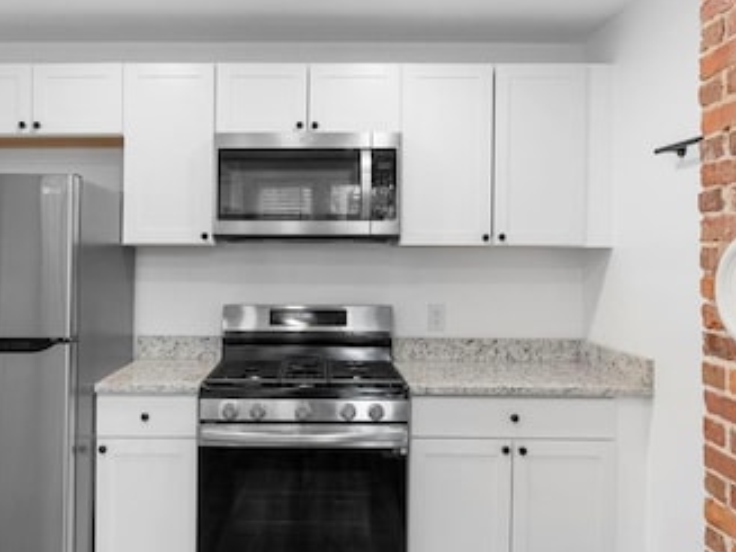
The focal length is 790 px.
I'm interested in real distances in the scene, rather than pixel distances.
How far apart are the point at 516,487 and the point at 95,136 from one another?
2.24m

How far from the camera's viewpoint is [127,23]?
10.8ft

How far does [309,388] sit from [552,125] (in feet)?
4.95

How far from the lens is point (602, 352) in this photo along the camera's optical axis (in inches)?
135

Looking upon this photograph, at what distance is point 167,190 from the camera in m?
3.29

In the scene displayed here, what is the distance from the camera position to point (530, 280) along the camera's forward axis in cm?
370

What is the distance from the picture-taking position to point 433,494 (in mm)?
3031

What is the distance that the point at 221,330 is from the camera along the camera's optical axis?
3594 millimetres

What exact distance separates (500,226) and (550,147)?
15.2 inches

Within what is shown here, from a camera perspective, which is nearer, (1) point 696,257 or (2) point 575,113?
(1) point 696,257

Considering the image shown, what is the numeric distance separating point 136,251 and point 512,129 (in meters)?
1.76

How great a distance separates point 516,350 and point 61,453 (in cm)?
203

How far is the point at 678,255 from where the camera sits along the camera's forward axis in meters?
2.72

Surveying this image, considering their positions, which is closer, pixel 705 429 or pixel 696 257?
pixel 705 429

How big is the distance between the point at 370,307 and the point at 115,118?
1384mm

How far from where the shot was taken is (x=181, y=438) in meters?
2.96

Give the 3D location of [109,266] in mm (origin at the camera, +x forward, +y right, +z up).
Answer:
(3104, -1040, 36)

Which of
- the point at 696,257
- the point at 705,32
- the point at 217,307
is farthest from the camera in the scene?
the point at 217,307

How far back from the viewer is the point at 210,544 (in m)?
2.91

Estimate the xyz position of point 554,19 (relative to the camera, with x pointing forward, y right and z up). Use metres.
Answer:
(3.33, 0.77, 1.06)

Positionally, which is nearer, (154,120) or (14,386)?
(14,386)

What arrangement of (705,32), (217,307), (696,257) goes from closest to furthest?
(705,32)
(696,257)
(217,307)

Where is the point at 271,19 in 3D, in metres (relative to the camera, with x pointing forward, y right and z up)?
(3.25, -0.40, 1.06)
